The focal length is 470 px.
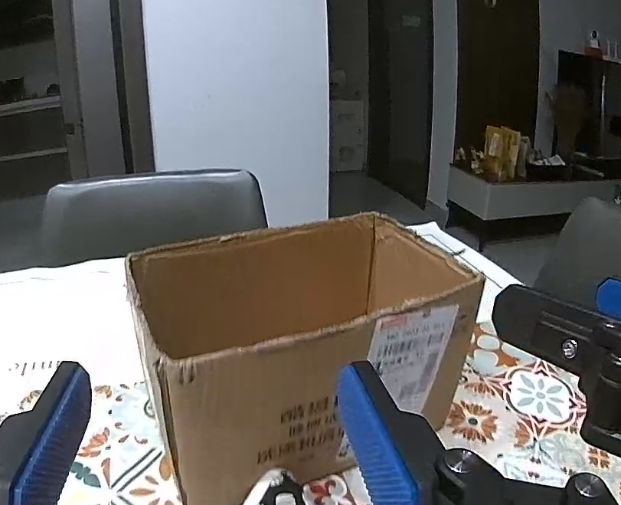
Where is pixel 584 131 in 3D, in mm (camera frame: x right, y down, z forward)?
(1879, -775, 2705)

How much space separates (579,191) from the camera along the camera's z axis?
8.333 ft

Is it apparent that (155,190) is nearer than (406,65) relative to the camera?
Yes

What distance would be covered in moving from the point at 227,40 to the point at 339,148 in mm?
2388

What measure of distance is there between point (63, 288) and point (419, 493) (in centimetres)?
61.8

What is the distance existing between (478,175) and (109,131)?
185.1cm

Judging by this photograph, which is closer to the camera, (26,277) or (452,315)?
(452,315)

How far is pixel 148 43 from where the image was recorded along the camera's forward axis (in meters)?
1.248

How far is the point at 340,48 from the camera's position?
354.6 cm

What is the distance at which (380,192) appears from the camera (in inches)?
133.36

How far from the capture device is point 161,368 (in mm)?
233

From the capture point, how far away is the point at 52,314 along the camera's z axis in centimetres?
52.1

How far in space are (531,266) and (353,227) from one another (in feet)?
7.182

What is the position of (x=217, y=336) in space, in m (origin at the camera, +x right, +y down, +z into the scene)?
(-0.080, 0.074, 0.403)

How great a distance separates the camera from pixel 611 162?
2905mm

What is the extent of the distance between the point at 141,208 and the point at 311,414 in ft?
1.707

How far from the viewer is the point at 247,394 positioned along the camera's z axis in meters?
0.257

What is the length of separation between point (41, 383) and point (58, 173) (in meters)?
3.049

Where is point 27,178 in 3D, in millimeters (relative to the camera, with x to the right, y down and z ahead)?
(-1996, -542, 2900)

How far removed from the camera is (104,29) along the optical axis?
1281mm

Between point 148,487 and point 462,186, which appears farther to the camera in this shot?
point 462,186

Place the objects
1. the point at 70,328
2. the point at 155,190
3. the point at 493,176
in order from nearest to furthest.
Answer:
the point at 70,328, the point at 155,190, the point at 493,176

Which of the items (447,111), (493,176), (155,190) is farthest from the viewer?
(447,111)
